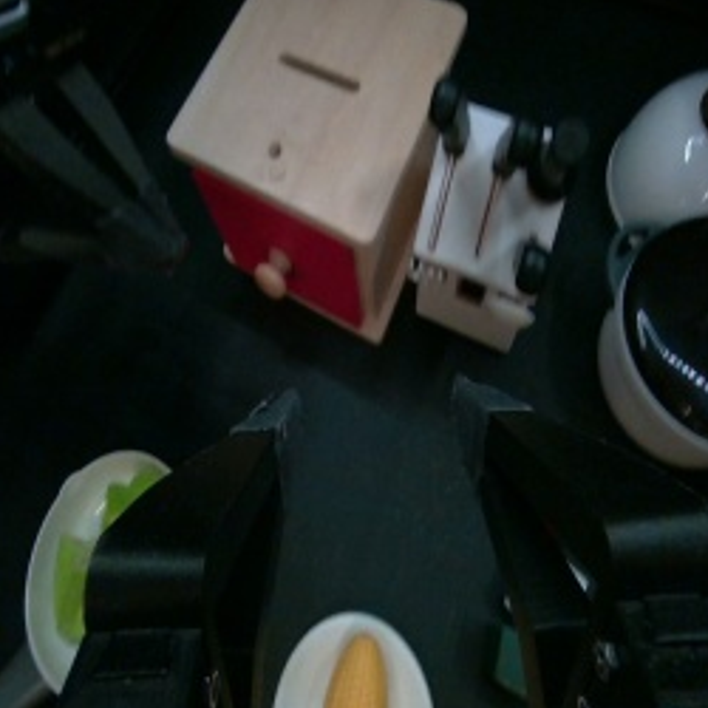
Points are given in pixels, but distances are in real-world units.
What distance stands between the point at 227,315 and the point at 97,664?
327 mm

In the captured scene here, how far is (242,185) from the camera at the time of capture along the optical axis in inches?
11.07

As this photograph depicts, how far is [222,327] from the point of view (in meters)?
0.379

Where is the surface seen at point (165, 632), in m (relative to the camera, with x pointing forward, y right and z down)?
(0.070, -0.030, 0.033)

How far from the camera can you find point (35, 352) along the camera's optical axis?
1.269ft

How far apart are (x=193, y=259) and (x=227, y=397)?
0.357 ft

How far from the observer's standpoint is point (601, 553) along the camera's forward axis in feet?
0.239

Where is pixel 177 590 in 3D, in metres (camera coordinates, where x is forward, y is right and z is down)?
(0.070, -0.028, 0.028)

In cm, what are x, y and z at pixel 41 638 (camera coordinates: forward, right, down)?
(27.8, -19.7, 13.4)

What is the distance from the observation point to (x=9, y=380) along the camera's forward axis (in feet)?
1.248

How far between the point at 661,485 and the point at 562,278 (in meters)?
0.308

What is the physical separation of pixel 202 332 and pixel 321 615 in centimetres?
19.8

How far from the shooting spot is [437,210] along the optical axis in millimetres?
254

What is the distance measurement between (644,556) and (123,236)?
0.727ft

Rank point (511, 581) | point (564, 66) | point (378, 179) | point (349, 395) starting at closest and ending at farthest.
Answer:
1. point (511, 581)
2. point (378, 179)
3. point (349, 395)
4. point (564, 66)

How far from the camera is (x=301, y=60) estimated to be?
0.303 meters

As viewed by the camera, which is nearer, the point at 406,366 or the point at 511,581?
the point at 511,581

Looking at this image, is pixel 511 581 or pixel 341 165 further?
pixel 341 165

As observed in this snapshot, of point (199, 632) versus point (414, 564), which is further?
point (414, 564)

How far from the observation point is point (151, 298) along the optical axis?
0.393 m

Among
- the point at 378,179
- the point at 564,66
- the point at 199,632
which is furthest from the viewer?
the point at 564,66

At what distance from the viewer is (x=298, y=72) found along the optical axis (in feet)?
0.982

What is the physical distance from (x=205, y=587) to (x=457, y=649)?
0.263 meters
